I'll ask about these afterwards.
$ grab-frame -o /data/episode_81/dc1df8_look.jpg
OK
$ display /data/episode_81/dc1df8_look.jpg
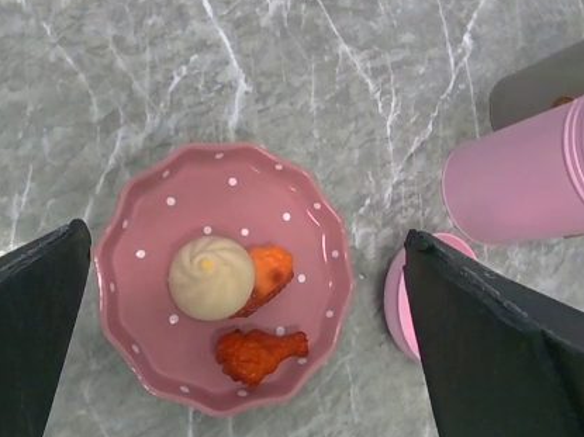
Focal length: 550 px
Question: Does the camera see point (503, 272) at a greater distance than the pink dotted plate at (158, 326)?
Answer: Yes

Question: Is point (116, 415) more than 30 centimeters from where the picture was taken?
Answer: Yes

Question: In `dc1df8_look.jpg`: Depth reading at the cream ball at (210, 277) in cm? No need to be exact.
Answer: Approximately 36 centimeters.

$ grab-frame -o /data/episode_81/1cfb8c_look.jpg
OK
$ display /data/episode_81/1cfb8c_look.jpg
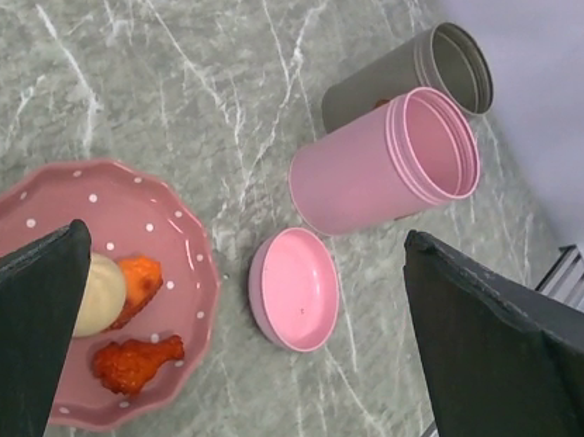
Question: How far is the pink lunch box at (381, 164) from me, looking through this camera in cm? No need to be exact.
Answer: I'd estimate 48 centimeters.

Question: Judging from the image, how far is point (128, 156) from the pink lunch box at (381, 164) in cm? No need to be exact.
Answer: About 22 centimeters, straight-line.

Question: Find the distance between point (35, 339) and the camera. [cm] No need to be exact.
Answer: Somewhere near 12 centimeters.

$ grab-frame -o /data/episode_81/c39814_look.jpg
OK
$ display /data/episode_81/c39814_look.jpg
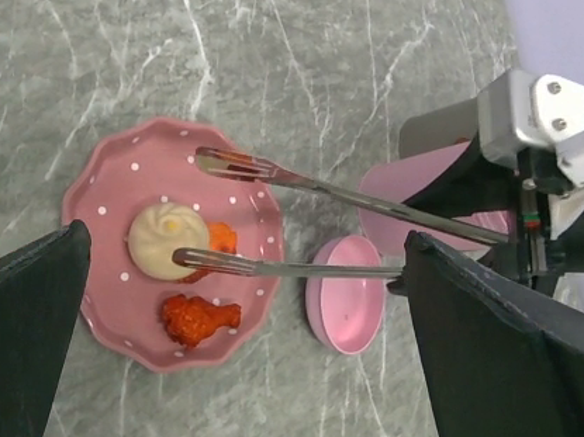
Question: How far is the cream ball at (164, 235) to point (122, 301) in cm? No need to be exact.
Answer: Just about 6 centimeters.

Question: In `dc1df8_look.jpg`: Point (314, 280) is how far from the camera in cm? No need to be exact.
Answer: It's about 44 centimeters away.

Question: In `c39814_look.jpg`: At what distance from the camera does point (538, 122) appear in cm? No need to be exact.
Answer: Approximately 24 centimeters.

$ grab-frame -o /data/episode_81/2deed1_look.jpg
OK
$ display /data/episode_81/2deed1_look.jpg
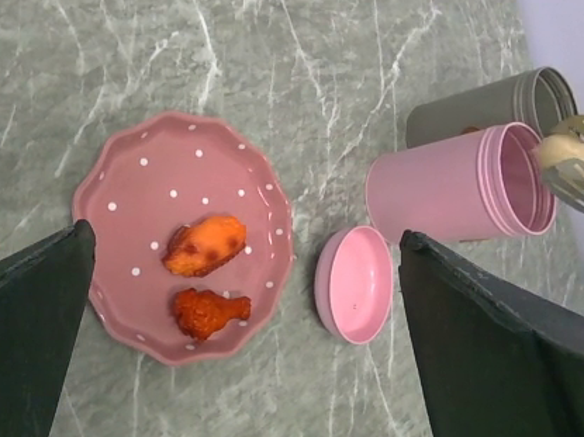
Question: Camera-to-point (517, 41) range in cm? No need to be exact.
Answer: I'd say 88 centimeters.

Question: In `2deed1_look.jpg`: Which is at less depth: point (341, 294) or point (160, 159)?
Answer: Point (160, 159) is closest.

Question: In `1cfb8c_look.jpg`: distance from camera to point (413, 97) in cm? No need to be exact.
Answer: Depth: 50 centimeters.

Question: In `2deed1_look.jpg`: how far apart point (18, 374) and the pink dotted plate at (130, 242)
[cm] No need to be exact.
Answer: They're about 31 centimeters apart.

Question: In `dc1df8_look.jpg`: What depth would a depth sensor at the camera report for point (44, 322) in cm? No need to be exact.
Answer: Roughly 12 centimeters from the viewpoint.

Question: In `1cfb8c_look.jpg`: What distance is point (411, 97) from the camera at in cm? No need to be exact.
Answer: Looks like 50 centimeters.

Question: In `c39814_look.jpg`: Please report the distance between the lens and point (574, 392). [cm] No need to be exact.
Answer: Approximately 7 centimeters.

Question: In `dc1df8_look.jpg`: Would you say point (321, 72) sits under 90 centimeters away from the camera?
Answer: Yes

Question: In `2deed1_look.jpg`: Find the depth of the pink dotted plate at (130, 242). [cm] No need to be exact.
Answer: Roughly 41 centimeters from the viewpoint.

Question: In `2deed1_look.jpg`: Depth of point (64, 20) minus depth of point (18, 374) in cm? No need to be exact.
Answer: Point (64, 20) sits 29 centimeters further back.

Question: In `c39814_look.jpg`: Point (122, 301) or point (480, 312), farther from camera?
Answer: Point (122, 301) is further.

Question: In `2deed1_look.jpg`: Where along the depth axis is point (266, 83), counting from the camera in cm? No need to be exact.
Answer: I'd estimate 52 centimeters.

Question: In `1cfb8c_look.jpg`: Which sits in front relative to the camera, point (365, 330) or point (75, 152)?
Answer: Point (75, 152) is closest.

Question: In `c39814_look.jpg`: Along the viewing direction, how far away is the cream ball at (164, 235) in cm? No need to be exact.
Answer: Approximately 39 centimeters.

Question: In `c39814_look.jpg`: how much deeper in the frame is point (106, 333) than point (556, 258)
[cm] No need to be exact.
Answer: Point (106, 333) is farther by 10 centimeters.

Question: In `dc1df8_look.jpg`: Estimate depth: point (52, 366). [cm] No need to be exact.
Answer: It's roughly 13 centimeters from the lens.

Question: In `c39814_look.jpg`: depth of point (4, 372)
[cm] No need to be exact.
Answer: The camera is 10 centimeters from point (4, 372).

